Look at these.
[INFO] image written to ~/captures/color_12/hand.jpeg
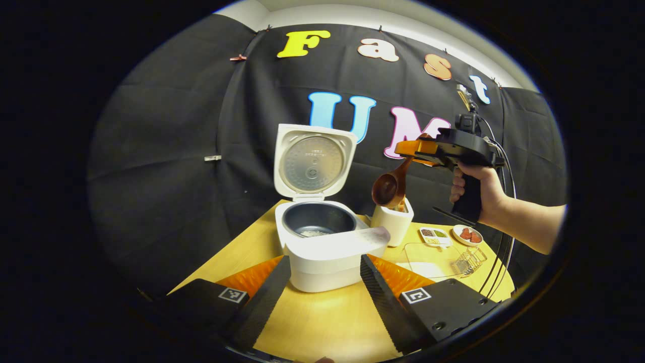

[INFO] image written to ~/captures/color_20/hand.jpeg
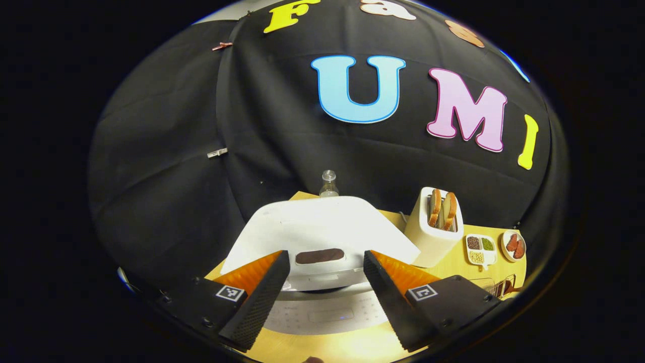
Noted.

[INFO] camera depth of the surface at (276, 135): 632 mm
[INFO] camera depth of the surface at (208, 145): 620 mm
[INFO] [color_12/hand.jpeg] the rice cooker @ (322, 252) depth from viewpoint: 253 mm
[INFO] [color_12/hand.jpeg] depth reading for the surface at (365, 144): 745 mm
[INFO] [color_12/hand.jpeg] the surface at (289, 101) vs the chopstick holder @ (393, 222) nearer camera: The chopstick holder @ (393, 222)
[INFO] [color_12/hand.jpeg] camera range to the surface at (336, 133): 433 mm
